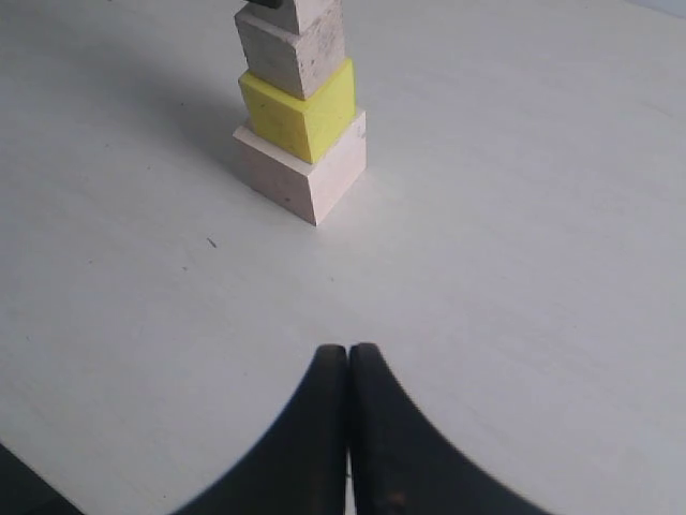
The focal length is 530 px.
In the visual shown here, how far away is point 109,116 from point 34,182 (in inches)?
4.02

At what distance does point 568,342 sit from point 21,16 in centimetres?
71.7

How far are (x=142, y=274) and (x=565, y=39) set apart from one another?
19.80 inches

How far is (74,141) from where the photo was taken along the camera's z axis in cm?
55.7

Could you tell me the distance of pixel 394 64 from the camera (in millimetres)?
582

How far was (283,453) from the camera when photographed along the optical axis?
7.4 centimetres

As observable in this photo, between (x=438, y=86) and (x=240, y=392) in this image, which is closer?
(x=240, y=392)

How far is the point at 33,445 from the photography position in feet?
1.343

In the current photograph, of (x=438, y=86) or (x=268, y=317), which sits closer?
(x=268, y=317)

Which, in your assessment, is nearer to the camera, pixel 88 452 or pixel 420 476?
pixel 420 476

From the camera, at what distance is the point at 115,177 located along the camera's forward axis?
20.94 inches

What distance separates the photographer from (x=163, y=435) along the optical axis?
0.407 meters

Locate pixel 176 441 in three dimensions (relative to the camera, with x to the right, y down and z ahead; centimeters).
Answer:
(-12.6, 15.4, 40.4)

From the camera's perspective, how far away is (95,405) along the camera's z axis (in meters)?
0.422

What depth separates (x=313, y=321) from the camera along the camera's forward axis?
444 millimetres

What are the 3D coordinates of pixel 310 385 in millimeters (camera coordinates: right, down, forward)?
(-6, 27, 95)

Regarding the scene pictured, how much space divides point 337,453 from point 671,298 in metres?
0.446

